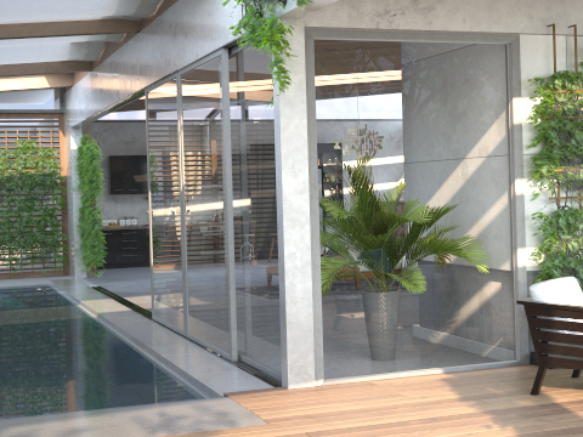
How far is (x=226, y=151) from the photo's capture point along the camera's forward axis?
30.8 ft

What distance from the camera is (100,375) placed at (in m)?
9.40

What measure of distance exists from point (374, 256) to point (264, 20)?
1.95m

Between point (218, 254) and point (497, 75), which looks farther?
point (218, 254)

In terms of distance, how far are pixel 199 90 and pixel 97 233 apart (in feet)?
28.8

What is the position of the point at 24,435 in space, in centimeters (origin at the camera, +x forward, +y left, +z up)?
(678, 163, -133)

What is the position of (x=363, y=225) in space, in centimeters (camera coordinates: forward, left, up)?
(813, -55, -5)

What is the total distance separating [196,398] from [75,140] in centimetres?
1244

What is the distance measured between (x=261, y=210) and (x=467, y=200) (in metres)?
1.65

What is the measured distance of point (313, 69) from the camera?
7945mm

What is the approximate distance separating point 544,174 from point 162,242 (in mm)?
5214

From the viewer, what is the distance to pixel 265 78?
8.50 metres

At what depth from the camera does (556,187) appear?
863 cm

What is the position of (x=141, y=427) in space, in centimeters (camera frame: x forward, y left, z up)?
(684, 93, -131)

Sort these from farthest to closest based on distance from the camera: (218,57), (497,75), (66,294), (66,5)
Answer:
(66,294) > (66,5) > (218,57) > (497,75)

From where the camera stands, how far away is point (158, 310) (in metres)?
12.6

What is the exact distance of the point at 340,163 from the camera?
26.5 feet

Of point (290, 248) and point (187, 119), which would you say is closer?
point (290, 248)

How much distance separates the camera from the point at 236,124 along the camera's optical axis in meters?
9.37

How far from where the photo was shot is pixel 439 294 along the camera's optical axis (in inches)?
328

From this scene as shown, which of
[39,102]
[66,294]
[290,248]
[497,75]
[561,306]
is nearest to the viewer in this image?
[561,306]

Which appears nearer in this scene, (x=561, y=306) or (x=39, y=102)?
(x=561, y=306)

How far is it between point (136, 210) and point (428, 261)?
1516 centimetres
